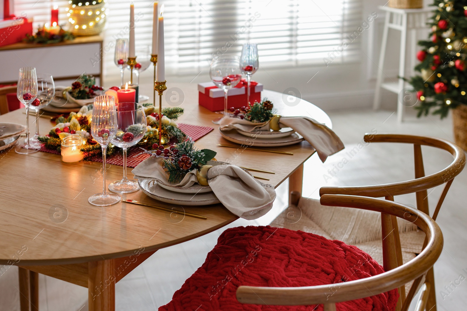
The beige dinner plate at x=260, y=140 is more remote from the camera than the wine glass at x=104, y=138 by 1.1 feet.
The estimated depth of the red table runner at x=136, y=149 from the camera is 5.8 feet.
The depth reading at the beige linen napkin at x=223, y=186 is 4.8 feet.
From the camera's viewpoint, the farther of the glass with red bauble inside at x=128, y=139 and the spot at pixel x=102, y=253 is the glass with red bauble inside at x=128, y=139.
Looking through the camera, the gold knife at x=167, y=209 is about 4.8 feet away.
